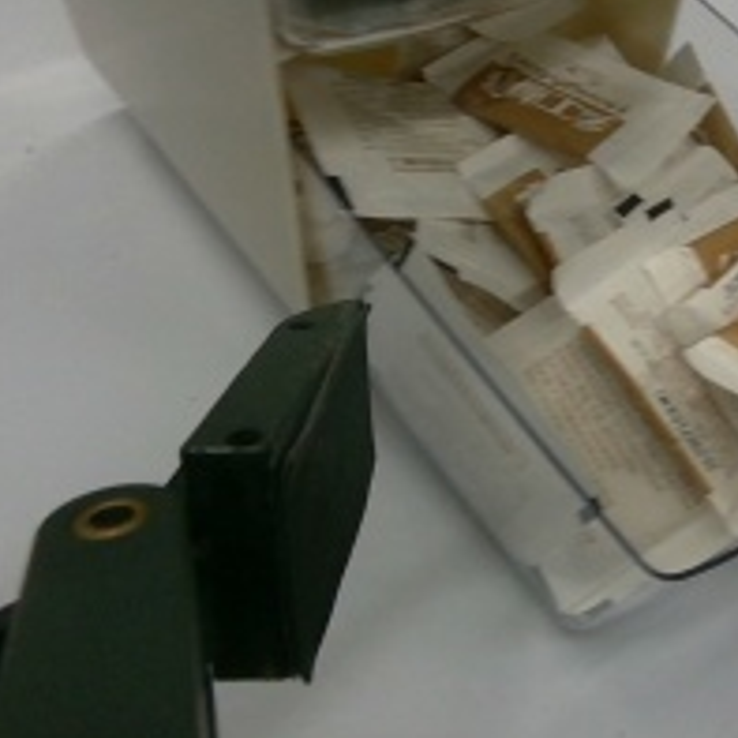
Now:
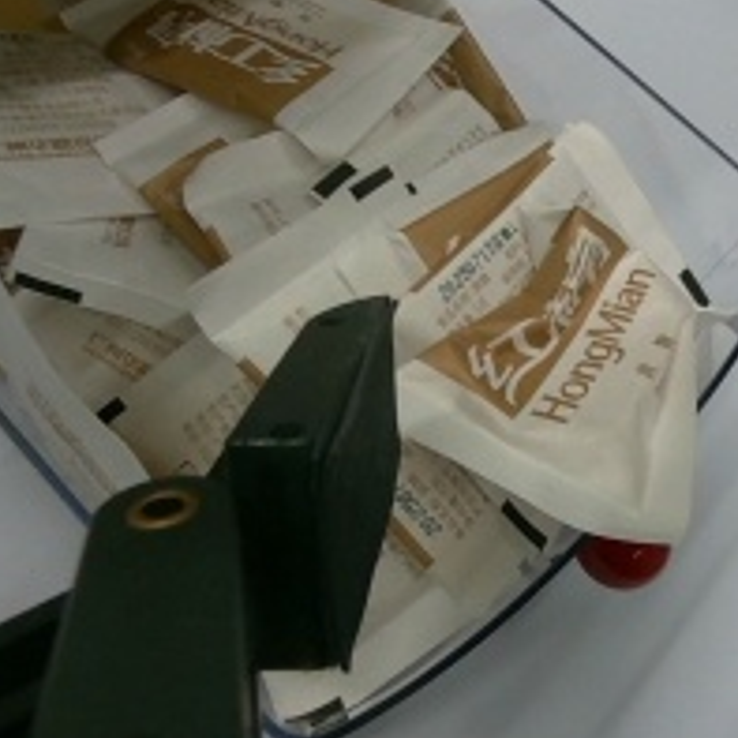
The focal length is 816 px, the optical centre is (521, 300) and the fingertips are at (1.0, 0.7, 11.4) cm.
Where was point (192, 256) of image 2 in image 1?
[515, 253]
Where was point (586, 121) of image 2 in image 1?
out of view
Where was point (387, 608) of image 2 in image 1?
[661, 531]
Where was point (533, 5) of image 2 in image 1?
out of view
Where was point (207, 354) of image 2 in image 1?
[541, 322]
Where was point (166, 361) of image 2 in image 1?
[508, 326]
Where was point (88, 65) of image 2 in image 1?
[441, 108]
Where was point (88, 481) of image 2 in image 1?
[459, 407]
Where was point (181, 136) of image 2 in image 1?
[511, 164]
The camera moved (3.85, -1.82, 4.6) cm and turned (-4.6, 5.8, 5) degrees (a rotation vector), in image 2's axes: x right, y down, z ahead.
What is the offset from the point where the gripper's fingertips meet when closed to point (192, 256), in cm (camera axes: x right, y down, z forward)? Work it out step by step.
In image 1: (515, 253)
Lens distortion: small
Without the rotation = (515, 253) rotated by (4.6, -5.8, -5) degrees = (425, 191)
Parallax in x = 425 - 192 = 233 px
Pixels from centre = 425 - 521 = -96 px
Depth = (focal length * move right - pixels from centre * move ahead) / parallax = (816 * 3.85 - (-96) * 4.6) / 233 = (3141.6 - (-441.6)) / 233 = 3583.2 / 233 = 15.4 cm
Right of the camera = (x - centre x) * depth / focal length = (192 - 521) * 15.4 / 816 = -6.2 cm
Down from the camera = (y - centre y) * depth / focal length = (256 - 300) * 15.4 / 816 = -0.8 cm
Offset = (right, down, depth) - fingertips = (-6.2, -0.8, 15.4) - (1.0, 0.7, 11.4) = (-7.2, -1.5, 4.0) cm
If I closed now, would that point be between the fingertips? no
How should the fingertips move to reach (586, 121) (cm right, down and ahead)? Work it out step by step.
In image 1: out of view, so can't triangulate
Depth by eye: about 17.8 cm
Right of the camera = (x - centre x) * depth / focal length = (586 - 521) * 17.8 / 816 = 1.4 cm
Down from the camera = (y - centre y) * depth / focal length = (121 - 300) * 17.8 / 816 = -3.9 cm
Offset = (right, down, depth) - fingertips = (1.4, -3.9, 17.8) - (1.0, 0.7, 11.4) = (0.4, -4.6, 6.4) cm
If I closed now, would that point be between the fingertips? no
